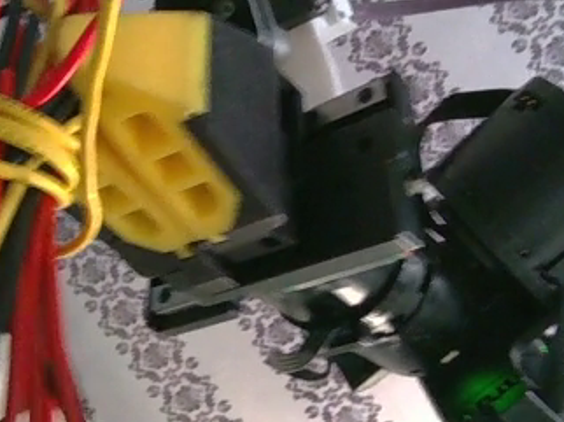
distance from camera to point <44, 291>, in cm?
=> 13.6 cm
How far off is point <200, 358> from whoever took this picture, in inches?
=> 30.3 in
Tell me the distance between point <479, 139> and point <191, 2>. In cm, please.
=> 11.9 cm
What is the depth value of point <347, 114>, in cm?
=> 21.2 cm
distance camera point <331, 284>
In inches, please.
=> 8.4 in
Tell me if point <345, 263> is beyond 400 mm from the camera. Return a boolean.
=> False
